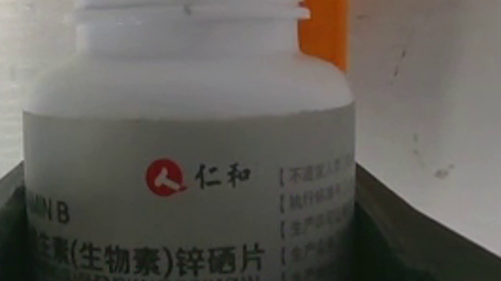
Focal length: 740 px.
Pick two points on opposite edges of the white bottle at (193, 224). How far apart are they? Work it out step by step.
Physical size ≈ 4.5 cm
Edge pixels: (31, 224), (349, 224)
Size in the image = 349 - 31 = 318 px
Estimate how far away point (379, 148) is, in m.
0.182
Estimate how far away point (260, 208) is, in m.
0.093
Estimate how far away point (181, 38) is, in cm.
9.6
